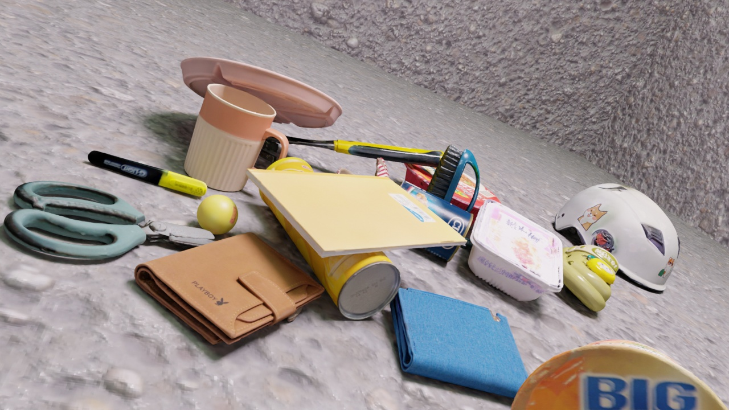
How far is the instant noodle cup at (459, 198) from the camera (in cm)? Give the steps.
Edge pixels: (405, 164), (480, 206)
Actual size across the line of sight ≈ 15.2 cm
Apparent size = √((480 − 405)² + (206 − 164)²) = 86 px
Focal length ≈ 520 px
Distance = focal length × actual size / apparent size = 520 × 15.2 / 86 = 91.9 cm
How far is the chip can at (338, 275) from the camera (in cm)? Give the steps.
Edge pixels: (272, 163), (382, 309)
Actual size across the line of sight ≈ 19.8 cm
Apparent size = √((382 − 272)² + (309 − 163)²) = 183 px
Distance = focal length × actual size / apparent size = 520 × 19.8 / 183 = 56.3 cm
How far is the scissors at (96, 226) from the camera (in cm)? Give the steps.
Edge pixels: (13, 196), (213, 240)
Actual size across the line of sight ≈ 17.4 cm
Apparent size = √((213 − 13)² + (240 − 196)²) = 205 px
Distance = focal length × actual size / apparent size = 520 × 17.4 / 205 = 44.1 cm
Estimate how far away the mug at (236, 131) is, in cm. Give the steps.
Edge pixels: (254, 95), (223, 191)
Actual size across the line of sight ≈ 12.3 cm
Apparent size = √((254 − 223)² + (191 − 95)²) = 101 px
Distance = focal length × actual size / apparent size = 520 × 12.3 / 101 = 63.3 cm
